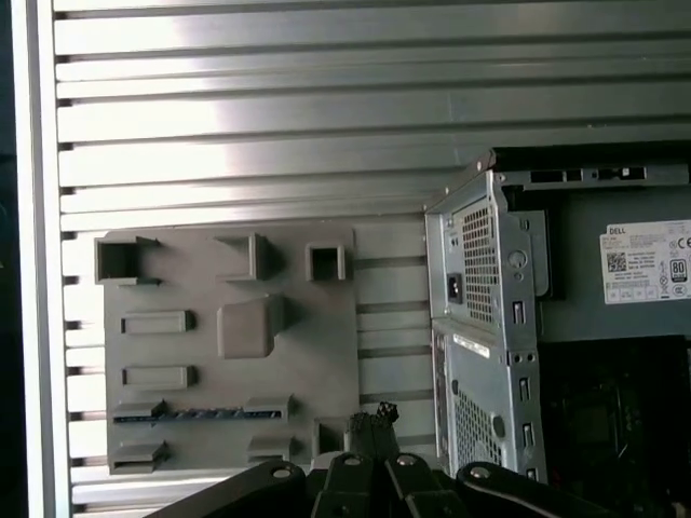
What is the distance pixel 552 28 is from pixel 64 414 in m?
0.56

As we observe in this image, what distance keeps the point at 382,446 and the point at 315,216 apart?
26.2 centimetres

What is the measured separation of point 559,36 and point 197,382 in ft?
1.48

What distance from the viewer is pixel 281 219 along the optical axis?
37.7 cm

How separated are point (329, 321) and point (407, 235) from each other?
102mm

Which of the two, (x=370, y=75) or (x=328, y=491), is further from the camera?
(x=370, y=75)

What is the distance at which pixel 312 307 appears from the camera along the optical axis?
1.214 ft

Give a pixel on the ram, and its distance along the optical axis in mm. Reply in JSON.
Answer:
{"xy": [201, 412], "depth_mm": 357}

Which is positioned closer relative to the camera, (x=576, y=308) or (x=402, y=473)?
(x=402, y=473)

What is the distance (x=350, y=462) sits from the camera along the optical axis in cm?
11.6

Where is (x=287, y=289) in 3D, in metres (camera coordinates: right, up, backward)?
(-0.049, -0.021, -0.370)

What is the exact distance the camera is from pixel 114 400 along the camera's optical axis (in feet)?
1.19

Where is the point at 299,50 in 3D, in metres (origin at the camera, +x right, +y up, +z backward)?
(-0.040, 0.193, -0.383)

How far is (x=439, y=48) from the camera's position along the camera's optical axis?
38.6cm

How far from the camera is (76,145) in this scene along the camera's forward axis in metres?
0.38

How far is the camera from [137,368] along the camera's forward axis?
35.6 cm

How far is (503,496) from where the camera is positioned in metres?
0.10
